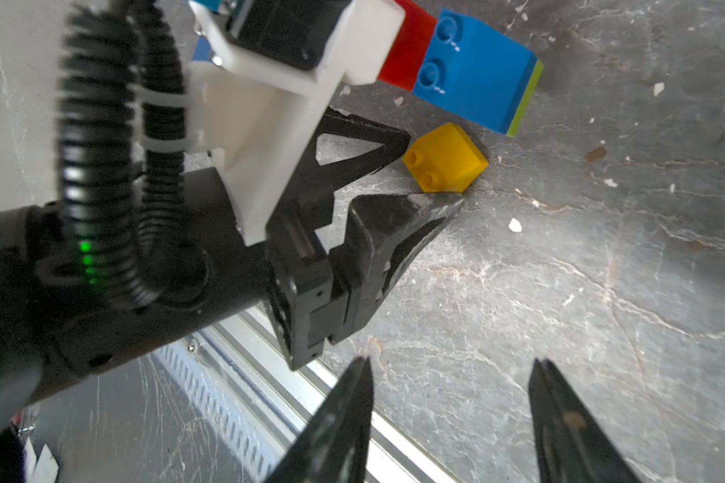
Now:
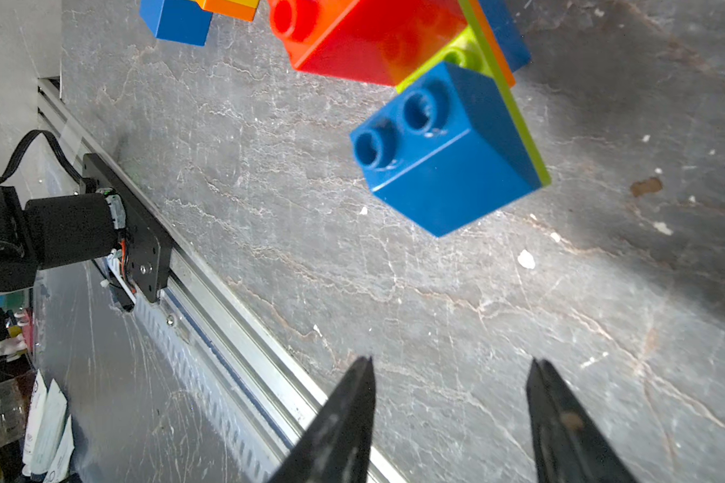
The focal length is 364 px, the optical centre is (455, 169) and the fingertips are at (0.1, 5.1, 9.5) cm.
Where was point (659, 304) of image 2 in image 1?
[615, 240]
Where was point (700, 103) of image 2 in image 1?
[624, 91]
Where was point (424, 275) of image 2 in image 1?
[434, 254]
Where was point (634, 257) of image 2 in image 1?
[593, 208]
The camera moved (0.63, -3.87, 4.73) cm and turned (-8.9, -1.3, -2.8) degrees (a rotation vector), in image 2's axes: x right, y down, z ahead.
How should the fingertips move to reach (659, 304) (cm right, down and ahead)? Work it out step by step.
In image 1: (615, 240)
Lens distortion: small
Without the rotation = (615, 240) rotated by (8.9, 1.3, 2.8) degrees = (619, 191)
Disparity in y = 191 - 304 = -113 px
Pixels from centre = 191 - 169 = 22 px
Depth = (focal length × move down - pixels from centre × move ahead) / disparity = (364 × (-3.87) - 22 × 4.73) / (-113) = (-1408.68 - 104.06) / (-113) = -1512.74 / (-113) = 13.4 cm
Right of the camera ≈ 7.5 cm
Down from the camera ≈ 4.6 cm
Offset = (right, down, depth) - fingertips = (7.5, 4.6, 13.4) - (0.1, 5.1, 9.5) = (7.4, -0.5, 3.9) cm
Between the fingers? no
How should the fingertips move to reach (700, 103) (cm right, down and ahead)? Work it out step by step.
In image 1: (624, 91)
Lens distortion: small
Without the rotation = (624, 91) rotated by (8.9, 1.3, 2.8) degrees = (647, 37)
Disparity in y = 37 - 103 = -66 px
Pixels from centre = 37 - 169 = -132 px
Depth = (focal length × move down - pixels from centre × move ahead) / disparity = (364 × (-3.87) - (-132) × 4.73) / (-66) = (-1408.68 - (-624.36)) / (-66) = -784.32 / (-66) = 11.9 cm
Right of the camera ≈ 8.0 cm
Down from the camera ≈ -2.0 cm
Offset = (right, down, depth) - fingertips = (8.0, -2.0, 11.9) - (0.1, 5.1, 9.5) = (7.9, -7.1, 2.4) cm
Between the fingers? no
